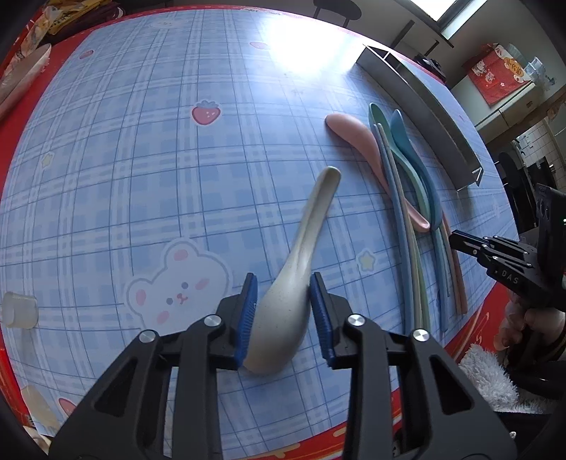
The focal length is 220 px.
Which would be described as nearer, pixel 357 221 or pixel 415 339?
pixel 415 339

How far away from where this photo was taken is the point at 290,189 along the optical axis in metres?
0.17

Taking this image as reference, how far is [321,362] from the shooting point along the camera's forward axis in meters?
0.13

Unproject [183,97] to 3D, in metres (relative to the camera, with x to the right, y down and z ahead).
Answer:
(-0.092, -0.120, 0.161)

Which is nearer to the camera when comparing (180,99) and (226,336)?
(226,336)

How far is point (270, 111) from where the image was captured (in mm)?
184

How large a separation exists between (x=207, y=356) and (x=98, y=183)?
148 mm

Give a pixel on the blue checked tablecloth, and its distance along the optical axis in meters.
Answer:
(142, 159), 0.135 meters

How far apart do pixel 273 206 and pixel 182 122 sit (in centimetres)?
10.6

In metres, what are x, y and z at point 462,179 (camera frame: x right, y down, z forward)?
(0.272, -0.073, 0.242)

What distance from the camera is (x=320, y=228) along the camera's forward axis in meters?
0.16

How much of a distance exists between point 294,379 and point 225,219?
0.12 meters

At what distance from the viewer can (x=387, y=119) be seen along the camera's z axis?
9.79 inches

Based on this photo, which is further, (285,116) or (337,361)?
(285,116)

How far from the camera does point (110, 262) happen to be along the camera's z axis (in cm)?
10.9

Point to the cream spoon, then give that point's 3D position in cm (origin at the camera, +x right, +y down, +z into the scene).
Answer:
(301, 255), at (1.1, 1.8, 13.8)

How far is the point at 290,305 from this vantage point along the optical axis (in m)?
0.11

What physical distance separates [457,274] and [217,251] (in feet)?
0.89

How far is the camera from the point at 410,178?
0.20 meters
